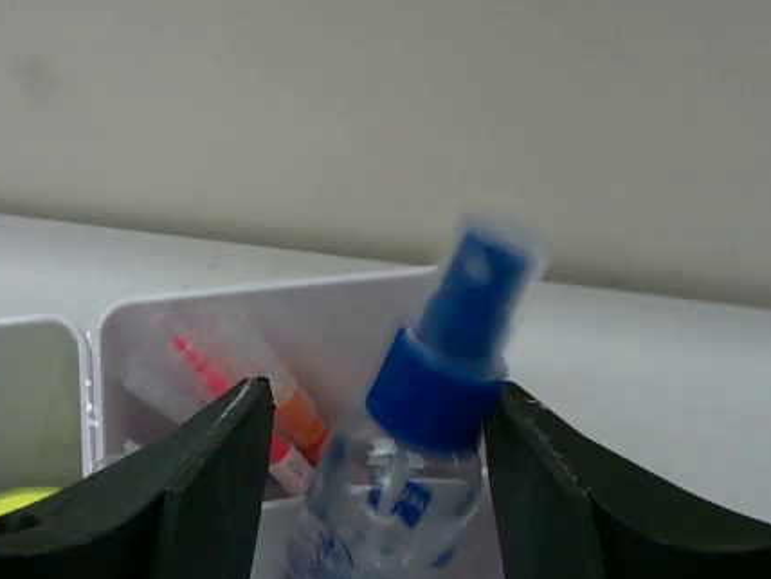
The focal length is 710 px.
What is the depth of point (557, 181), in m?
0.343
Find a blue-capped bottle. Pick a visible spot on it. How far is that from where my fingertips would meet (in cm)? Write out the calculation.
Where the fingertips would meet: pixel (373, 396), depth ≈ 14.9 cm
Blue-capped bottle: pixel (393, 493), depth ≈ 13.0 cm
Forward = object depth - fingertip depth = 13.0 - 14.9 = -1.9 cm
Right of the fingertips ≈ 0.4 cm
Down from the fingertips ≈ 1.5 cm
Distance = √(forward² + right² + down²) = √((-1.9)² + 0.4² + 1.5²) = 2.5 cm
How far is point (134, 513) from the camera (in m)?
0.077
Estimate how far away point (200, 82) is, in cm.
33.0
